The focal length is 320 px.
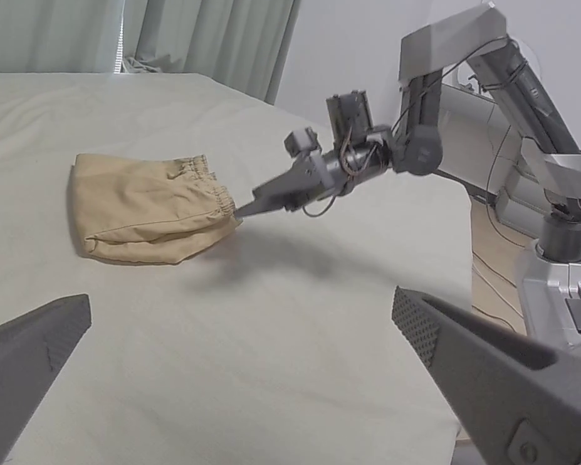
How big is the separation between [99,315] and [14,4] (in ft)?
3.757

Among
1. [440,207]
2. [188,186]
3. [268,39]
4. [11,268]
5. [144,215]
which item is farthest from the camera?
[268,39]

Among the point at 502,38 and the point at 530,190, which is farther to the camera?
the point at 530,190

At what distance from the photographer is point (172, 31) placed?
1.290m

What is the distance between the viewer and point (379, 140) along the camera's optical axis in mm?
425

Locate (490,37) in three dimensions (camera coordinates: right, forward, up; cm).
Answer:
(27.4, 34.4, 23.0)

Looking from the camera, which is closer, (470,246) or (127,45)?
(470,246)

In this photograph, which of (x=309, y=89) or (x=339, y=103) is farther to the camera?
(x=309, y=89)

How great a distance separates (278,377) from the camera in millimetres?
357

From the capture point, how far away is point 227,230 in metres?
0.506

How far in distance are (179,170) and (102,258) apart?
0.758 ft

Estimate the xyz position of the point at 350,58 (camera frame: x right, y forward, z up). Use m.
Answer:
(0.443, 2.004, 1.155)

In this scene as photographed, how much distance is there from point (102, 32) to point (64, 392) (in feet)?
4.423

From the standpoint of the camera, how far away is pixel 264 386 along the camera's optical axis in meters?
0.343

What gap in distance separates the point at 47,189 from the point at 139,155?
0.234m

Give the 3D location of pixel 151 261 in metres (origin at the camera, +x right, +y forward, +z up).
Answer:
(-0.179, 0.411, -0.044)

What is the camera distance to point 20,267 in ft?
1.032

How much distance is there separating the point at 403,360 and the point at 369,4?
7.134 feet

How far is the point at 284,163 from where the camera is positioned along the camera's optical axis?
2.807 feet

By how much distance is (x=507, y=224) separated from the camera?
7.469ft

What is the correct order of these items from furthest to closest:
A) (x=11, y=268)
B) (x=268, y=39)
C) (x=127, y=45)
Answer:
(x=268, y=39), (x=127, y=45), (x=11, y=268)

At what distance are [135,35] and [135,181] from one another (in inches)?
45.26

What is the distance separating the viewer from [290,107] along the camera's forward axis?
2264mm
